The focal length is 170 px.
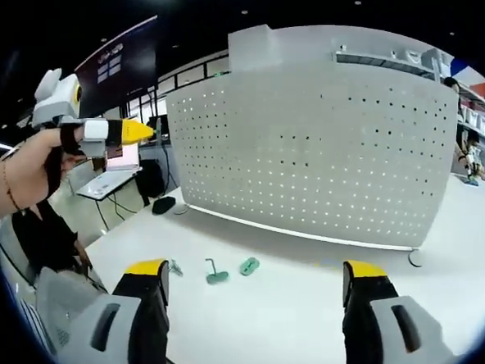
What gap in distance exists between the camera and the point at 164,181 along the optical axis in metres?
2.633

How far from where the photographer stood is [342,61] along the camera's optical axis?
1.644m

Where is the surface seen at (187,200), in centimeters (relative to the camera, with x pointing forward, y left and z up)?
(56.2, 18.4, -6.2)

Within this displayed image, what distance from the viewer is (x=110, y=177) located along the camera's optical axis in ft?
2.138

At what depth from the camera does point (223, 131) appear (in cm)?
38.3

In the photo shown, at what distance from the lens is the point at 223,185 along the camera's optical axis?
446 mm

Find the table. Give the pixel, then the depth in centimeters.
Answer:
[309, 308], 21.3 centimeters

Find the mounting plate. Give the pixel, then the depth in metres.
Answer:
(325, 153), 0.286 metres

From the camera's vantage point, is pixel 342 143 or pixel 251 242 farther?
pixel 251 242

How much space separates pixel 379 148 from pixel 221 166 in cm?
35.0

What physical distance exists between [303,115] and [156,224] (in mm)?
501

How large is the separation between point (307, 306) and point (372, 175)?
0.258 metres

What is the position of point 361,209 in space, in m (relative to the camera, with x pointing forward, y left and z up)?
(0.285, -0.237, -0.056)

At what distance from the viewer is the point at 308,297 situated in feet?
0.763

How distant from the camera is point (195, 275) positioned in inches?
12.08

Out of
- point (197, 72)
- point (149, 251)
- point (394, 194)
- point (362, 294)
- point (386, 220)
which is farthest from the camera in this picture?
point (197, 72)

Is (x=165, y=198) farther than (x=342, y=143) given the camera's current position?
Yes

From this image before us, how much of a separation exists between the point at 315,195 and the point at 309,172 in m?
0.051

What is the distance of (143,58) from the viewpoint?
45.1cm
